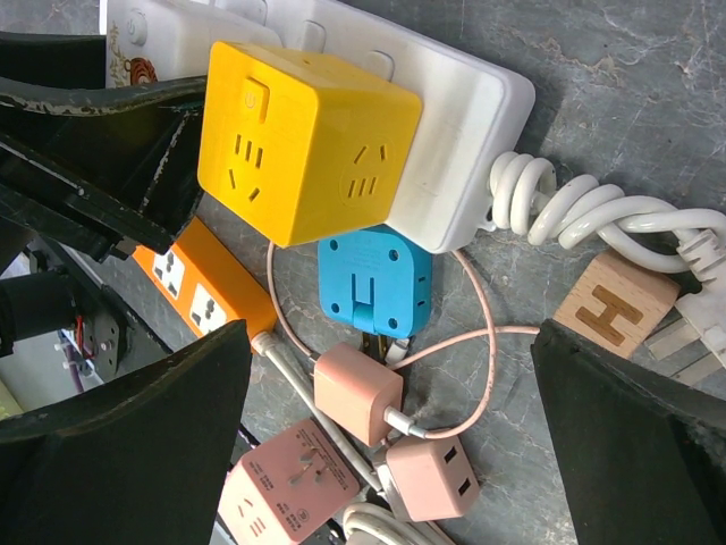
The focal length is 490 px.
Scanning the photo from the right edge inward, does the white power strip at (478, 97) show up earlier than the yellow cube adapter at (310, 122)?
Yes.
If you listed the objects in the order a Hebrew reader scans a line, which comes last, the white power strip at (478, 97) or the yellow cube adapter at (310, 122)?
The yellow cube adapter.
